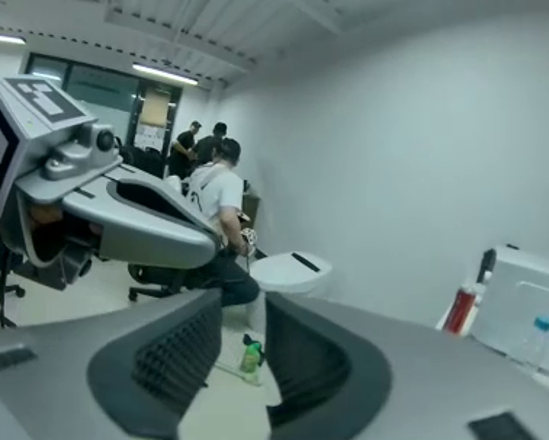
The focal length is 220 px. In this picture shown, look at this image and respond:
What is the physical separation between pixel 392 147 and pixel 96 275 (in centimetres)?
258.8

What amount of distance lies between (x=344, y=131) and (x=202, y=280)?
1.71 metres

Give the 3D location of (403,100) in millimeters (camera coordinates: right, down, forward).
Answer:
(1031, -870, 1446)

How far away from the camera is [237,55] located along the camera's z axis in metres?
2.95

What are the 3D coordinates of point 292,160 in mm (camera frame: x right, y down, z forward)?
(215, -668, 2429)

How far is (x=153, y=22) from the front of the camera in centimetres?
201.8

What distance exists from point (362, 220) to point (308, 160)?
859 mm

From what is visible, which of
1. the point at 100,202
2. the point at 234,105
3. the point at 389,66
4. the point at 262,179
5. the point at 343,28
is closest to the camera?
the point at 100,202

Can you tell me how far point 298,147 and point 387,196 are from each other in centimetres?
114.9

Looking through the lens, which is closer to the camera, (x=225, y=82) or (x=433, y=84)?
(x=433, y=84)

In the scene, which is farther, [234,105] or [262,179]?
[234,105]

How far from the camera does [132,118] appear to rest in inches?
146.02

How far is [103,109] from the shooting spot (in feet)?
10.89

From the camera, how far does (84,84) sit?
2894 millimetres

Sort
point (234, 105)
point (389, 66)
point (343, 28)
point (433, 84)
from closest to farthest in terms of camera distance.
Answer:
1. point (433, 84)
2. point (389, 66)
3. point (343, 28)
4. point (234, 105)

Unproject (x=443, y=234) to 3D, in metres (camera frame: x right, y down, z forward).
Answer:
(1.083, 0.130, 1.277)

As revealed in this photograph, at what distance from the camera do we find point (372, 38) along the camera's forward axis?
1.57 meters

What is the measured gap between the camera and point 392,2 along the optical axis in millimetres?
1328

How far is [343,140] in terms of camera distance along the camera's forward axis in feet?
6.23

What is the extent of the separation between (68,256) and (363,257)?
1.85 metres

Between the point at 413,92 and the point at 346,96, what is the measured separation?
2.145 ft

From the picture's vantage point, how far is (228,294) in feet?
4.12
